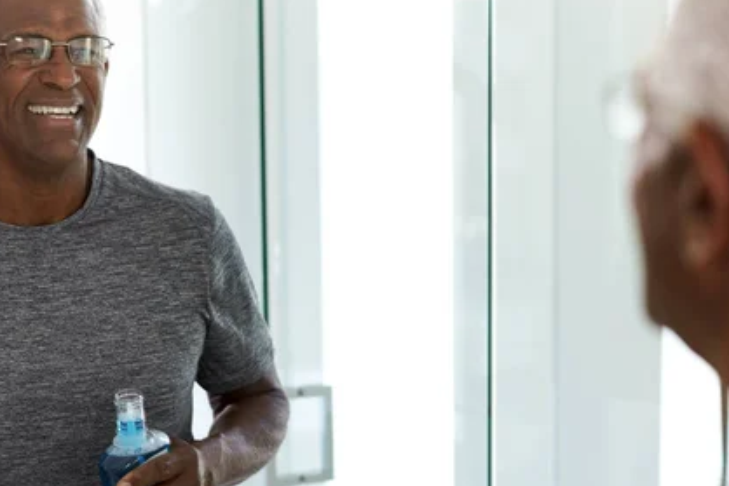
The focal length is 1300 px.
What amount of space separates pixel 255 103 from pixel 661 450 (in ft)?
3.29

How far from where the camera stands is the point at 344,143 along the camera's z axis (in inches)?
72.8

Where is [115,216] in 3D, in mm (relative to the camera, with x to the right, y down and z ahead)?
(-264, -28, 1375)

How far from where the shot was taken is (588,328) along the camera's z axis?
7.10 ft

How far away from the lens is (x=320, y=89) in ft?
5.93

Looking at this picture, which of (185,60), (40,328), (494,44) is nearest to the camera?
(40,328)

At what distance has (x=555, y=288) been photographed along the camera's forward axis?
2.13 metres

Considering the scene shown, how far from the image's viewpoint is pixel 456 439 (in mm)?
2019

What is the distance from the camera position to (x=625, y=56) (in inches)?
84.9

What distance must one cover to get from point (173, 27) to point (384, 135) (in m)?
0.38

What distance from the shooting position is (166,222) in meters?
1.39

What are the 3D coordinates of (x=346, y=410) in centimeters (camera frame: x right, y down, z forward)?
(-3, 24, 188)

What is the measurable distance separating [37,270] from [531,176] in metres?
0.97

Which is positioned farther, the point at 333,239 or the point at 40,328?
the point at 333,239

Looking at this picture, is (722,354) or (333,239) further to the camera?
(333,239)

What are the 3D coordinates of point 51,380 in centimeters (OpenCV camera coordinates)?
(-32, 14, 132)

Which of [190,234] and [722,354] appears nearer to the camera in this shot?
[722,354]

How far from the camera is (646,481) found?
2241mm

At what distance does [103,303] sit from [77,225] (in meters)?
0.09

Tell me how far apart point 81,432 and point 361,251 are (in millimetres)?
647

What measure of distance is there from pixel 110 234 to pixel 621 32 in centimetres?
110

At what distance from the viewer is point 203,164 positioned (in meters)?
1.71

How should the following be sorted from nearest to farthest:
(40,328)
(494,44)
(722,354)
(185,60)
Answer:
(722,354), (40,328), (185,60), (494,44)
